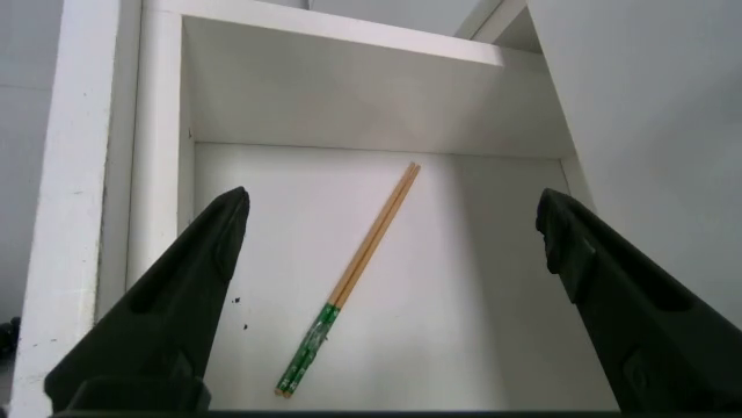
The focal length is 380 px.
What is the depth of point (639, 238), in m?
0.171
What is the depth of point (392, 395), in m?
0.294
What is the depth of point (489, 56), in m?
0.255
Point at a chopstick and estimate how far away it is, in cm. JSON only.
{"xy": [318, 331], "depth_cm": 28.9}
